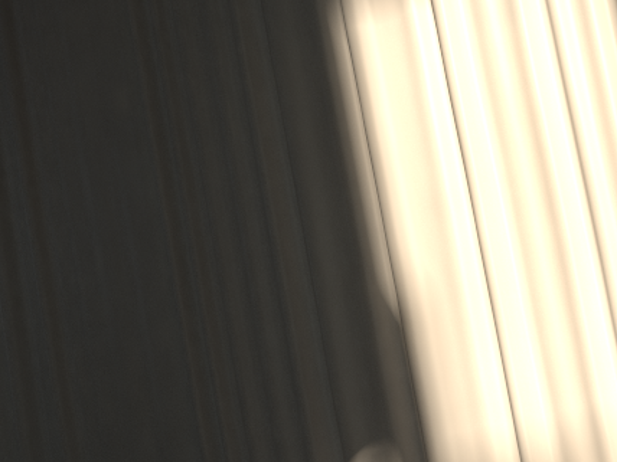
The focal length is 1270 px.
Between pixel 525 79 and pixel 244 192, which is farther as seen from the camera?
pixel 244 192

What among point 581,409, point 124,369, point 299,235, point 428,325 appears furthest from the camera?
point 124,369

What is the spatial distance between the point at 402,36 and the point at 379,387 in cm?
203

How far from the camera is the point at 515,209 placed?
23.0ft

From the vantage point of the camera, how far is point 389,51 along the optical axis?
24.6ft

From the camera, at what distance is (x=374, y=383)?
24.1ft

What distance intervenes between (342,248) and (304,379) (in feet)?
2.68

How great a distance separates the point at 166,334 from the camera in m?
8.22

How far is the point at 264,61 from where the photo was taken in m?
8.05

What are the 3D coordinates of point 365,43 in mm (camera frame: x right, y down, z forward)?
(339, -1080, 7553)

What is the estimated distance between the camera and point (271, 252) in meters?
7.79

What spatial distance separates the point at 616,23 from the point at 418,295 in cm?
183

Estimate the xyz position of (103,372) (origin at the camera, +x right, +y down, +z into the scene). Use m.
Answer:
(-1.36, 0.94, 8.47)

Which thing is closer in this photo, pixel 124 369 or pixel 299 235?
pixel 299 235

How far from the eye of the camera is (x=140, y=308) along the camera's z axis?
27.4ft

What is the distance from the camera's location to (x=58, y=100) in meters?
8.86

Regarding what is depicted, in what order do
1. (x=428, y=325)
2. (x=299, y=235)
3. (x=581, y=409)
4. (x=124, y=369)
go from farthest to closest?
(x=124, y=369)
(x=299, y=235)
(x=428, y=325)
(x=581, y=409)

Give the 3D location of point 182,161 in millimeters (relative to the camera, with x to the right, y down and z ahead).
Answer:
(-793, -427, 8217)

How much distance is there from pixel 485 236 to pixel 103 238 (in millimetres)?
2805

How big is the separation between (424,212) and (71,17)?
3.02 meters

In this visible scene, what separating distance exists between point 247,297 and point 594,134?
7.93 feet

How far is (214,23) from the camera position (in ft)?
26.8
